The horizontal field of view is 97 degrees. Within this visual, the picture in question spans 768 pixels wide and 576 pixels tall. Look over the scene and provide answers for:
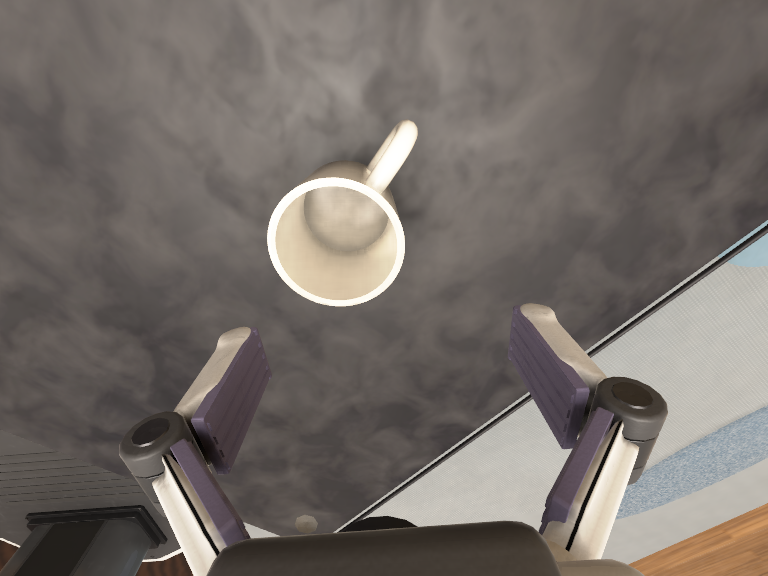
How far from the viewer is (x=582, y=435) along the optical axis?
8.0 centimetres

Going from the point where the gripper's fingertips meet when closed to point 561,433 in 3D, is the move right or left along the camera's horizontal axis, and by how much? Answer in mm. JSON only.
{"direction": "right", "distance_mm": 51}

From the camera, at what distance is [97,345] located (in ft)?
0.979

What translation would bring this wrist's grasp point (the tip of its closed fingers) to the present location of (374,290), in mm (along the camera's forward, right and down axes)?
(58, -6, -19)

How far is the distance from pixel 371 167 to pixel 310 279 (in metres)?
0.079

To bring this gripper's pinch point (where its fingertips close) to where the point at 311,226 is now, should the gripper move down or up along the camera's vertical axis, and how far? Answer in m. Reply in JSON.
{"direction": "up", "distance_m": 0.065}

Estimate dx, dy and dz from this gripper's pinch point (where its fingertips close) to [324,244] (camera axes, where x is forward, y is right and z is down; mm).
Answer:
(117, -45, -53)

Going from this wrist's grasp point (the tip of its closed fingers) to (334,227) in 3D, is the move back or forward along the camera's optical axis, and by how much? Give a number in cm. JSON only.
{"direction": "forward", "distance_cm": 11.1}

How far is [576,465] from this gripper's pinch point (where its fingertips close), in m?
0.076

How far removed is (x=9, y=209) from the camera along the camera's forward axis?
0.791 feet

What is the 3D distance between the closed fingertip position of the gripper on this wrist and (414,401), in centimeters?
22.6

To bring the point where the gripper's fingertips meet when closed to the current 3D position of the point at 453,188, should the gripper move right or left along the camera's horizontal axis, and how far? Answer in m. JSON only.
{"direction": "right", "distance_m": 0.048}

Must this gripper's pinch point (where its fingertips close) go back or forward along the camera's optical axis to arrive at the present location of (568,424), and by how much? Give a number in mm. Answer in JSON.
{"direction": "back", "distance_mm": 39}

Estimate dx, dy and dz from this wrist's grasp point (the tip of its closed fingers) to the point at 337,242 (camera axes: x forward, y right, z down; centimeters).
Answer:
(11.7, -3.5, -5.4)

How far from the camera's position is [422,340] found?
0.303m

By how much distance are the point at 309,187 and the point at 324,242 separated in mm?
89

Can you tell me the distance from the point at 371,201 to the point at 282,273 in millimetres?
87

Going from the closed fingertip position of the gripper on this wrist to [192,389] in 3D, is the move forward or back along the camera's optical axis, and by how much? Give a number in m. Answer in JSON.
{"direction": "back", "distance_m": 0.033}

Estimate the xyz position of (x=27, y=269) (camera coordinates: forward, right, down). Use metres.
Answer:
(0.263, -0.275, -0.014)

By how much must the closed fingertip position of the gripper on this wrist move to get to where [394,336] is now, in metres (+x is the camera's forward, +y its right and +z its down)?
(0.166, 0.008, 0.022)
